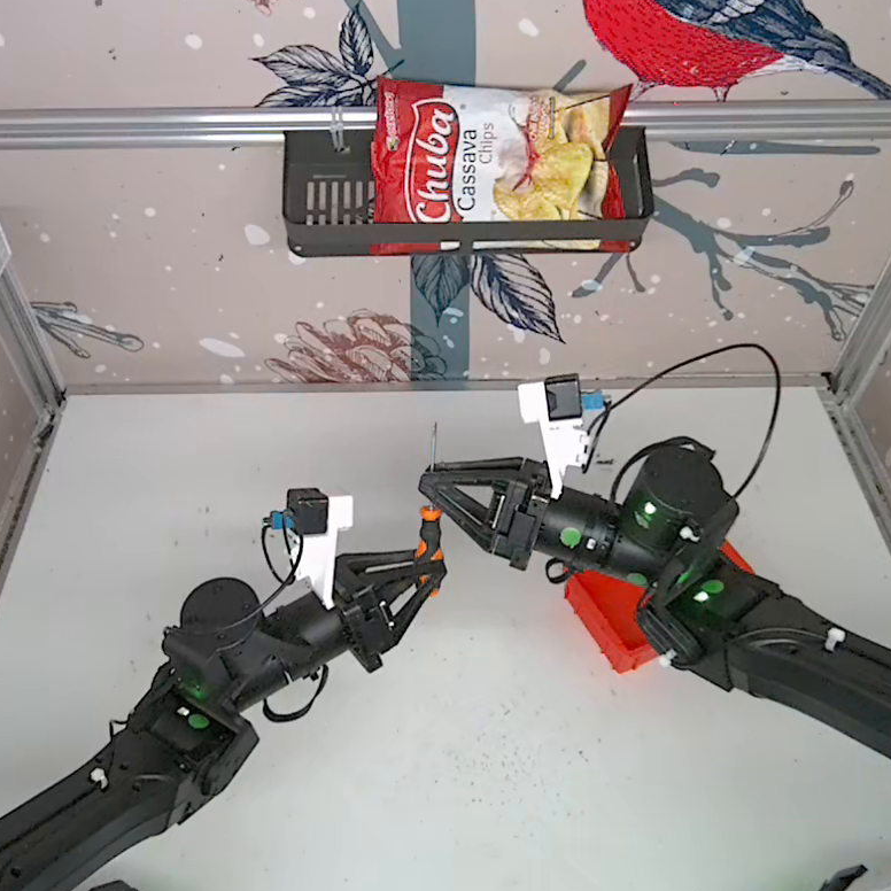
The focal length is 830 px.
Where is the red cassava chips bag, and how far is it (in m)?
(480, 155), 0.888 m
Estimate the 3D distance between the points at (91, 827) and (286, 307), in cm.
79.5
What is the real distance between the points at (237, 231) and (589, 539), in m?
0.677
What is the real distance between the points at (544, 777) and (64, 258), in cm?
87.8
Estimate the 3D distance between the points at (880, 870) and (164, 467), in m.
0.907
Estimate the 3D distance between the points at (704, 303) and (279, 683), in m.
0.844
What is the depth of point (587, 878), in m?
0.809
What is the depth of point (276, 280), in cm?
114.2
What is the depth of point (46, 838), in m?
0.493
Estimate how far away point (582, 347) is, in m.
1.229
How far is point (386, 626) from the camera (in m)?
0.673
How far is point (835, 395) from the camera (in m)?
1.256
